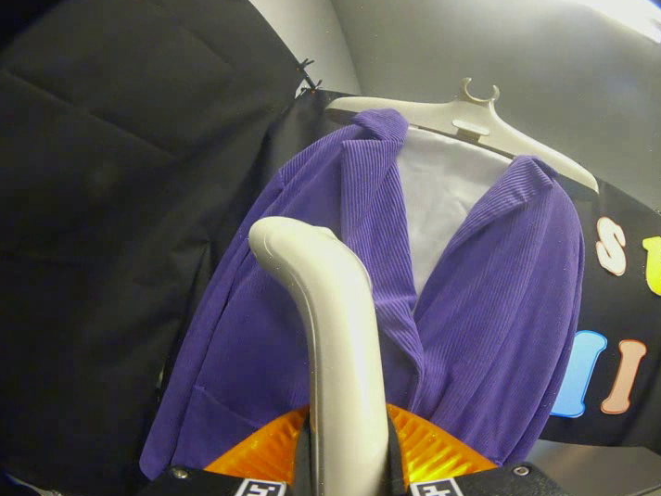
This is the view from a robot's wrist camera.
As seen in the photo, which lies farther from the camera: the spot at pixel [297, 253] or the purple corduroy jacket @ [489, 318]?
The purple corduroy jacket @ [489, 318]
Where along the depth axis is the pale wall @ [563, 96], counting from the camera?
Around 167.4 centimeters
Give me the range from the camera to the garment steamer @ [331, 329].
Around 11.8 centimeters
